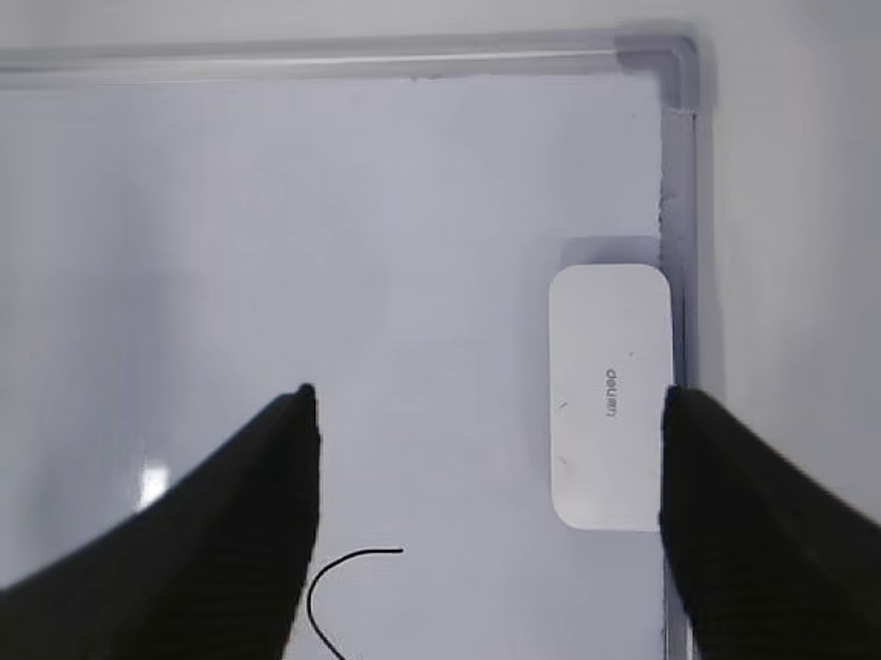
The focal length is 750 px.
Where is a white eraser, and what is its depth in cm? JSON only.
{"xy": [610, 349], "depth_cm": 38.3}
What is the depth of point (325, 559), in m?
0.413
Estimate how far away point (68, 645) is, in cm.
6.3
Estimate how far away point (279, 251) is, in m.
0.444
